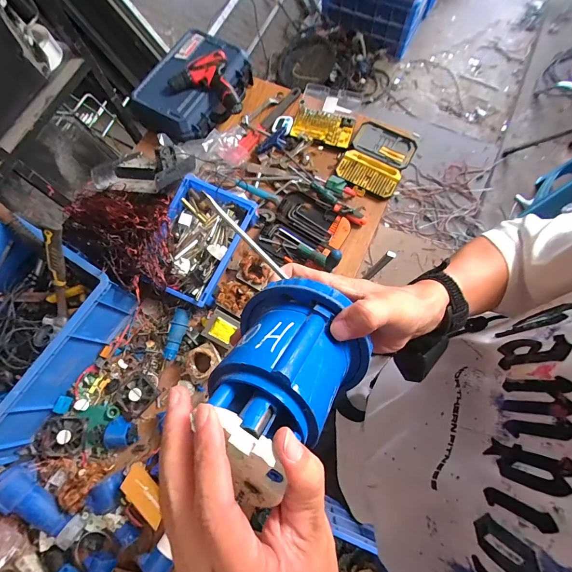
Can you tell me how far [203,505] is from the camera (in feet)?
0.442

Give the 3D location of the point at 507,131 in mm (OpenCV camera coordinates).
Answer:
(1522, -1062, 2186)

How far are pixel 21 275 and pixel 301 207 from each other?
0.796 meters

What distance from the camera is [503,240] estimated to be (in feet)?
1.216

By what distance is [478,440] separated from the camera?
279 millimetres

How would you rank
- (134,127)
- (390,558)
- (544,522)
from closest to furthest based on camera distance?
1. (544,522)
2. (390,558)
3. (134,127)

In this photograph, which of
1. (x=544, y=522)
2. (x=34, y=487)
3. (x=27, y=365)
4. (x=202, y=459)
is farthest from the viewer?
(x=27, y=365)

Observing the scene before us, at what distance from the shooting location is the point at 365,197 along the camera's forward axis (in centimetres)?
98.3

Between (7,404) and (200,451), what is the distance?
0.736 metres

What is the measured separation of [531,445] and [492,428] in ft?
0.121

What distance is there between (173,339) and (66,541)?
1.509 ft

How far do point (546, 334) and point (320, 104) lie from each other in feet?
3.513

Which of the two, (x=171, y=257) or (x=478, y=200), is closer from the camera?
(x=171, y=257)

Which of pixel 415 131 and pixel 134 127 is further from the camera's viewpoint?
pixel 415 131

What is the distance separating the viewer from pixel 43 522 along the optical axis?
26.13 inches

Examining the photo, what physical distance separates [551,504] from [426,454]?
0.464 feet

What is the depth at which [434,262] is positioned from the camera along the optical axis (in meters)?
1.691

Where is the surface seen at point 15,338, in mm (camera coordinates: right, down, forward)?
(-666, 129, 783)

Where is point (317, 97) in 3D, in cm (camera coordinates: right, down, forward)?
(10.7, -65.1, 109.7)

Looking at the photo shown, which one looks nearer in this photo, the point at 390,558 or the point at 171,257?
the point at 390,558

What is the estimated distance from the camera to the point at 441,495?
29.1 cm

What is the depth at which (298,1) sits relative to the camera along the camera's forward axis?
7.242ft

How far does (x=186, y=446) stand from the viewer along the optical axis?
155 mm
